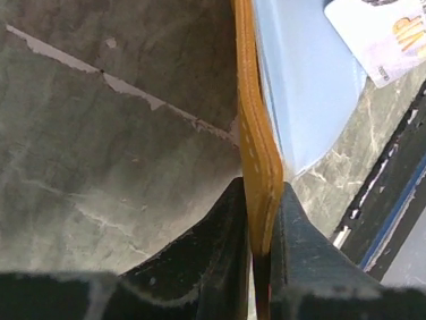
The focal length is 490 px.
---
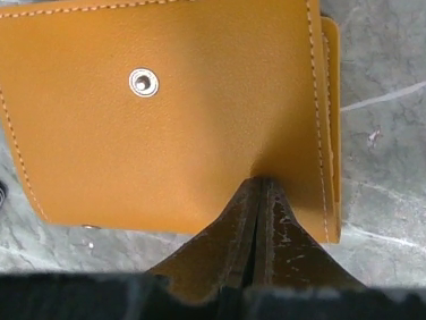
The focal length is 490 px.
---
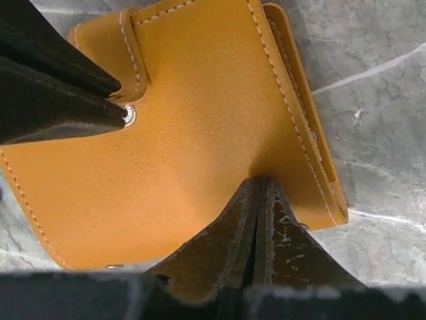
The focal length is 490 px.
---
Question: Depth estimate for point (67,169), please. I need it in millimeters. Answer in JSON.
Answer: {"answer_mm": 164}

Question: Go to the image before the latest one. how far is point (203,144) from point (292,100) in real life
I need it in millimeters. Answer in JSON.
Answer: {"answer_mm": 31}

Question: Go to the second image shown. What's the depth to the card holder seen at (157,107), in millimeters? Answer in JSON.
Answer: {"answer_mm": 147}

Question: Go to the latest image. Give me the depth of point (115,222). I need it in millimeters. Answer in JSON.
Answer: {"answer_mm": 169}

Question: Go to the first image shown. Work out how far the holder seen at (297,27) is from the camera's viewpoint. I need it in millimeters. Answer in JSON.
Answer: {"answer_mm": 157}

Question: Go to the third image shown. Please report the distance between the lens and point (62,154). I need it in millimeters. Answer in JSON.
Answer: {"answer_mm": 162}

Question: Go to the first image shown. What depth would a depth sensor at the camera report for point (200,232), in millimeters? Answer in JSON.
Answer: {"answer_mm": 101}

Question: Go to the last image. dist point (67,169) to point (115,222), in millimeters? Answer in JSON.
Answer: {"answer_mm": 23}

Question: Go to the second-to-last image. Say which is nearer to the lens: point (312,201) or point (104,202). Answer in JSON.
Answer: {"answer": "point (312,201)"}

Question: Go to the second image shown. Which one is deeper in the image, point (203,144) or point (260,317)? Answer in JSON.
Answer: {"answer": "point (203,144)"}

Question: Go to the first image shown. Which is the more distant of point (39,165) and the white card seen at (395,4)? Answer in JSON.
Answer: {"answer": "white card seen at (395,4)"}

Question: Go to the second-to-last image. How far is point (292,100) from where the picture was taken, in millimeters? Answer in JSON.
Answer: {"answer_mm": 133}

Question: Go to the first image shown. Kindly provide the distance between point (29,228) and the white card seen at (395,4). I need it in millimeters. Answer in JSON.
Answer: {"answer_mm": 141}

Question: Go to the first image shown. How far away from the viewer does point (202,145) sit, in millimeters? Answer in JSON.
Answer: {"answer_mm": 170}

